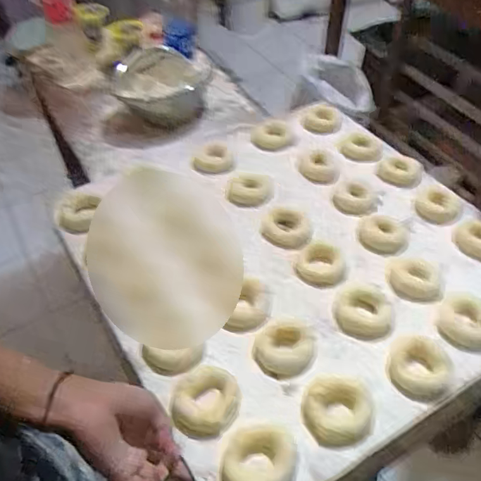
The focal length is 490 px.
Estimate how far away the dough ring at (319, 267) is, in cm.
67.2
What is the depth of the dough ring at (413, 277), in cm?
65.5
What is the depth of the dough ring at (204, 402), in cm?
51.7
